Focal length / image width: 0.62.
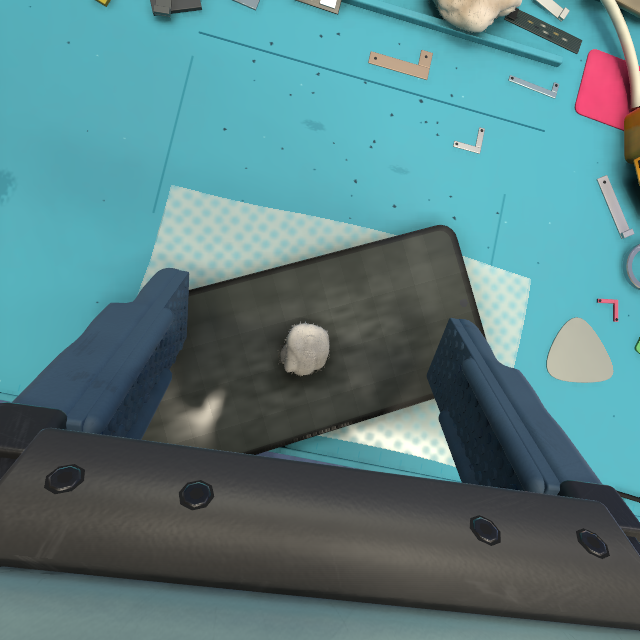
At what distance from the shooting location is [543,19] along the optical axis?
0.21 m

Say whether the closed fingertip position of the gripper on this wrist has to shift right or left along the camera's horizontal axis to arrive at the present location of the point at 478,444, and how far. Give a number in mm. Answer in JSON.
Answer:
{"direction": "right", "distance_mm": 47}

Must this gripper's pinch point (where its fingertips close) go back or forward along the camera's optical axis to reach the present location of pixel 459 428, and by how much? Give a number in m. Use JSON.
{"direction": "back", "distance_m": 0.026}

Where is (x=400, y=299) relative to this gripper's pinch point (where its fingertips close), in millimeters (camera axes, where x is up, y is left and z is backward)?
(12, -38, -31)

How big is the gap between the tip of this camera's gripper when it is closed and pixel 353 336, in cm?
3.2

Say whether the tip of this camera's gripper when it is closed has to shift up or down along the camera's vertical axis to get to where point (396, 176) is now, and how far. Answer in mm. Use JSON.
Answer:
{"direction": "up", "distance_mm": 71}

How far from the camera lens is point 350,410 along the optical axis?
7.07 inches

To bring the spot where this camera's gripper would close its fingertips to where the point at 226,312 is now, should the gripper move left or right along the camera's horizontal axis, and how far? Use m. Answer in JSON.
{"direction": "left", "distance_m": 0.039}

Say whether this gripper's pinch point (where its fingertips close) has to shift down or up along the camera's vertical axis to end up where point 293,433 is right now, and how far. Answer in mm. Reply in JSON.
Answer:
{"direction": "down", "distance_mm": 47}

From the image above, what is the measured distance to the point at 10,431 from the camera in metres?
0.07

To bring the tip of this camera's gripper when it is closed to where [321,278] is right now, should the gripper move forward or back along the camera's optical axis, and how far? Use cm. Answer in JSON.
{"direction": "forward", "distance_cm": 2.7}

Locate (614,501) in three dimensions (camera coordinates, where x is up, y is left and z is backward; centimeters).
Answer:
(-3.7, -6.0, -8.3)

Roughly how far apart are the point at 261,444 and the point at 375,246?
0.10 meters

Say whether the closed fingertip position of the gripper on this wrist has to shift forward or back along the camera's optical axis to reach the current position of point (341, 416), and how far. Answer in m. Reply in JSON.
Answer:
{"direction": "forward", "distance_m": 0.026}

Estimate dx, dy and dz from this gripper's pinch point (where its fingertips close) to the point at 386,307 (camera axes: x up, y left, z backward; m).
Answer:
(0.008, -0.031, -0.030)

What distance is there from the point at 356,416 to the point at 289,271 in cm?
7.1

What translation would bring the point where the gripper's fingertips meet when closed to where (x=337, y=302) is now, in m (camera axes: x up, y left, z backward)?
(0.011, -0.009, -0.028)

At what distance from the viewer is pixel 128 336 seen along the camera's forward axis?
0.10 meters

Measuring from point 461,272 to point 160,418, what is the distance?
14.8cm

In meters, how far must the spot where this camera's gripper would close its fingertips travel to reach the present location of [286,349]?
0.02
